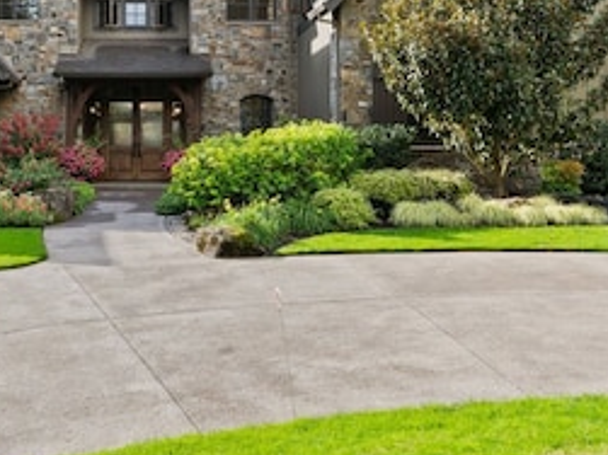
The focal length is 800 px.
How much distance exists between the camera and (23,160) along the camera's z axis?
1593cm

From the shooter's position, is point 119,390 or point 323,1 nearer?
point 119,390

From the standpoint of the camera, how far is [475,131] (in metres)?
13.8

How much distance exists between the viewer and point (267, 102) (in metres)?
20.8

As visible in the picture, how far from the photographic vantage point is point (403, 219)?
12.9 metres

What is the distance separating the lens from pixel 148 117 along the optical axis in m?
20.9

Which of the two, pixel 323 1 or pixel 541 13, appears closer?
pixel 541 13

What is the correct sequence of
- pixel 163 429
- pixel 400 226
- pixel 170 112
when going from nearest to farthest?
pixel 163 429, pixel 400 226, pixel 170 112

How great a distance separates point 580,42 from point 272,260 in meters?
7.06

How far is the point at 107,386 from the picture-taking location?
5500 millimetres

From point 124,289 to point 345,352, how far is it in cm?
279

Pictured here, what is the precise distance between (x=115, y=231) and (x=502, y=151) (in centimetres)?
660

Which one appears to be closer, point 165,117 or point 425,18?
point 425,18

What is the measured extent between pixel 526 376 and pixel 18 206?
955 cm

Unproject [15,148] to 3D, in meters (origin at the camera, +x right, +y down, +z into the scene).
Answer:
(-6.33, -1.69, 16.82)

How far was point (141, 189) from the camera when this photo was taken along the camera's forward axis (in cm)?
1910

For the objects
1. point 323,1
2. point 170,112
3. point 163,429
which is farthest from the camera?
point 170,112

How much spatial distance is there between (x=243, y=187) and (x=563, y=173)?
6028 mm

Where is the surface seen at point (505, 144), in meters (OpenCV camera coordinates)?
(3.26, -1.45, 14.02)

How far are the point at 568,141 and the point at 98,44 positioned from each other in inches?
474

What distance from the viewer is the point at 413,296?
26.8 feet

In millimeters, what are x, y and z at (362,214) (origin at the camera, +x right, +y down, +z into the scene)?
(841, -242, 12716)

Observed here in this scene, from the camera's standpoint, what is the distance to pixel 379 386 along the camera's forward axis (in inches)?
226
